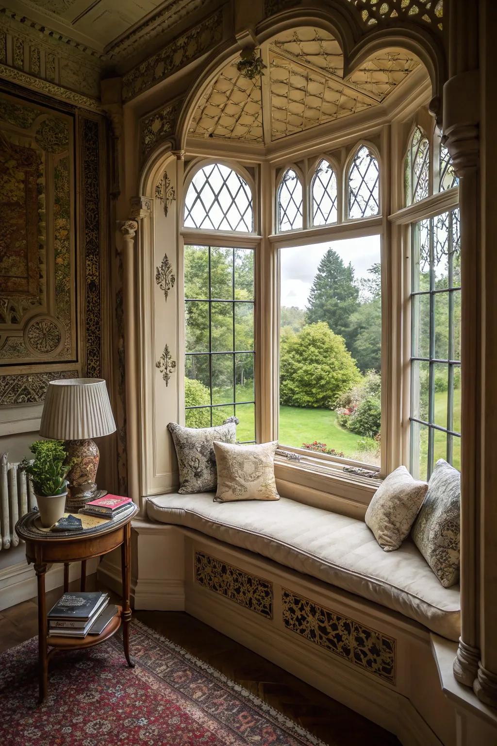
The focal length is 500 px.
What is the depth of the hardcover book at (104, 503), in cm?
270.6
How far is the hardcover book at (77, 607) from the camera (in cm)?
259.2
